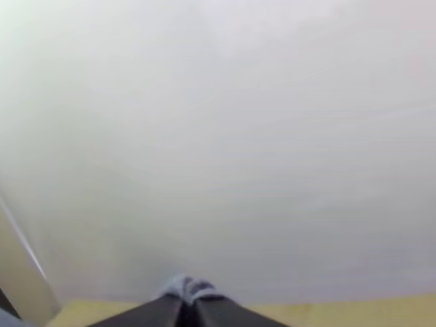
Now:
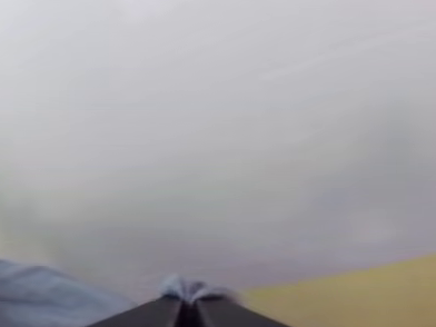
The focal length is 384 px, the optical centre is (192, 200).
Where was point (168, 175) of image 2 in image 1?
[270, 195]
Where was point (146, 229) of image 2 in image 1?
[240, 243]
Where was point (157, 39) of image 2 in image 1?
[280, 76]
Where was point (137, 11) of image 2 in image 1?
[265, 50]
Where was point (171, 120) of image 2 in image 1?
[282, 148]
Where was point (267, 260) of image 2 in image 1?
[343, 284]
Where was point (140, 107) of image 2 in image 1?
[256, 133]
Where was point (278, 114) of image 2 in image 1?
[373, 153]
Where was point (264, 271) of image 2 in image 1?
[338, 295]
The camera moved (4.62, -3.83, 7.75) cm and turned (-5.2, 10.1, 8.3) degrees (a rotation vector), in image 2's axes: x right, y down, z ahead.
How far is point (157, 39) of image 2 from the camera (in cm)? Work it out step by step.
Same point in image 1: (280, 76)
Lens distortion: too large to triangulate
Depth by eye ≈ 43.3 cm
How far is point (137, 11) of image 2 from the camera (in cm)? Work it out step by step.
Same point in image 1: (265, 50)
Lens distortion: too large to triangulate
Depth by eye ≈ 41.8 cm
